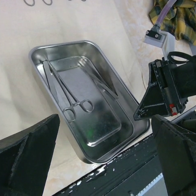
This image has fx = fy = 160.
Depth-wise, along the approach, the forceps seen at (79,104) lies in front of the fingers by 0.141 m.
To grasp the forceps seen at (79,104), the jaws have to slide left.
